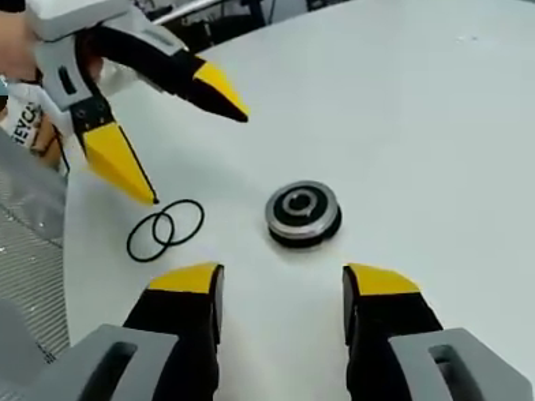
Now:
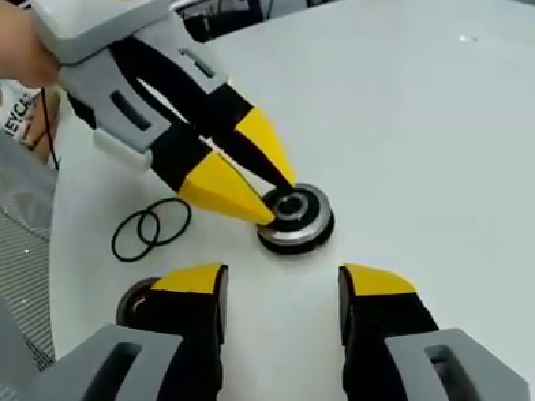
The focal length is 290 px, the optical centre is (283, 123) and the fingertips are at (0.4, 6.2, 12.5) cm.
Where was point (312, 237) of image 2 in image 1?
[320, 232]
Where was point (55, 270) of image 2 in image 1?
[69, 273]
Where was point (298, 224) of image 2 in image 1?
[306, 219]
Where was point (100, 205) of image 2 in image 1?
[113, 208]
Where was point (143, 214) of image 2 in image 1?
[158, 216]
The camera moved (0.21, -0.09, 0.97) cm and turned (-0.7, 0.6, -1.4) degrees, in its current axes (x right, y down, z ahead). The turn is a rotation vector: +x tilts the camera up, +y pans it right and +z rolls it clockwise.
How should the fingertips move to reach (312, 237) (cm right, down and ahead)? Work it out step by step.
Same point in image 1: (320, 232)
Lens distortion: small
Corrected for the turn = (320, 232) rotated by (0.7, -0.6, 1.4) degrees = (314, 229)
Parallax in y = 229 - 237 = -8 px, too small to triangulate
Depth ≈ 13.6 cm
Right of the camera ≈ 1.4 cm
Down from the camera ≈ 5.7 cm
From the fingertips = (right, down, depth) - fingertips = (1.4, 5.7, 13.6) - (0.4, 6.2, 12.5) = (1.0, -0.5, 1.1) cm
Between the fingers? maybe
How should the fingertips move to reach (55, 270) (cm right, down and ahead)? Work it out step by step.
Same point in image 1: (69, 273)
Lens distortion: too large to triangulate
Depth ≈ 14.4 cm
Right of the camera ≈ -17.0 cm
Down from the camera ≈ 11.0 cm
From the fingertips = (right, down, depth) - fingertips = (-17.0, 11.0, 14.4) - (0.4, 6.2, 12.5) = (-17.4, 4.8, 1.9) cm
Between the fingers? no
